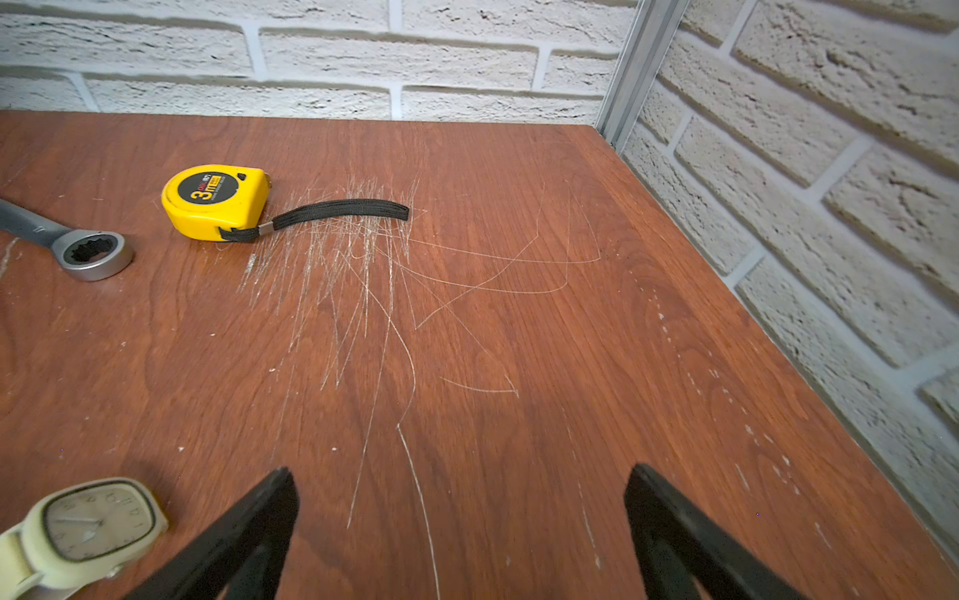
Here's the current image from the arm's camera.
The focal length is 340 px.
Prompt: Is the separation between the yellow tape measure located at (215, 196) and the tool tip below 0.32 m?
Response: Yes

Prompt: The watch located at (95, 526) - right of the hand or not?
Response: No

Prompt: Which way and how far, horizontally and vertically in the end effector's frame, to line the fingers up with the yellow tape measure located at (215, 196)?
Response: Left: 0.160 m; up: 0.045 m

